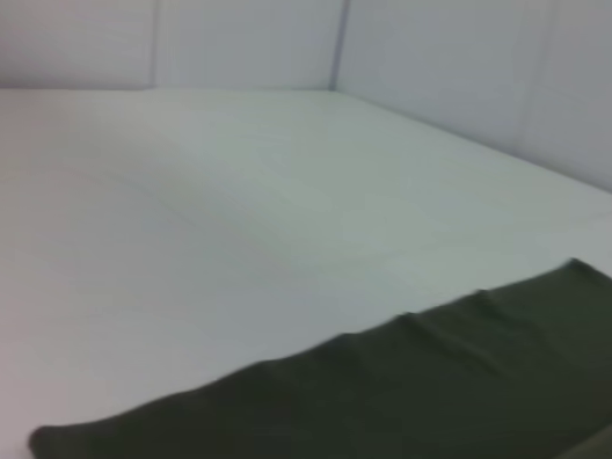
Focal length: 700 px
Which is closer to where the photo was taken from, the point at (x=394, y=86) or the point at (x=168, y=106)?
The point at (x=168, y=106).
Of the point at (x=529, y=204) and the point at (x=553, y=29), which has the smaller depth?
The point at (x=529, y=204).
is the point at (x=24, y=223) further away than 1000 millimetres from cam
No.
